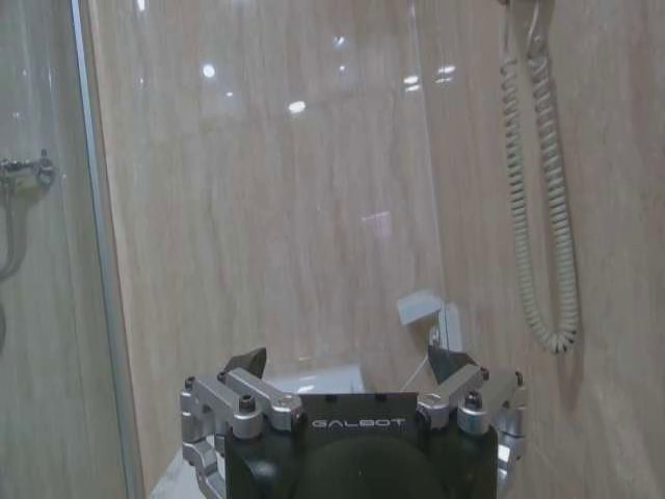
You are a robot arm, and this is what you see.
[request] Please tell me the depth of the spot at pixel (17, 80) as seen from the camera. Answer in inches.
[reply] 39.7 inches
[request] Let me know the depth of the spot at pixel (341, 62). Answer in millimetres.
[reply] 1081 millimetres
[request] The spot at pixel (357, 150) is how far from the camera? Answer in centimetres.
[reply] 108.3 centimetres
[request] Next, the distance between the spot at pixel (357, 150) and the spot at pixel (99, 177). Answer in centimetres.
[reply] 87.8 centimetres
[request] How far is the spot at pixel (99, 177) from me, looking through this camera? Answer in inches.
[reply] 44.9 inches
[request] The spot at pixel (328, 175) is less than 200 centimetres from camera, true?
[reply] Yes
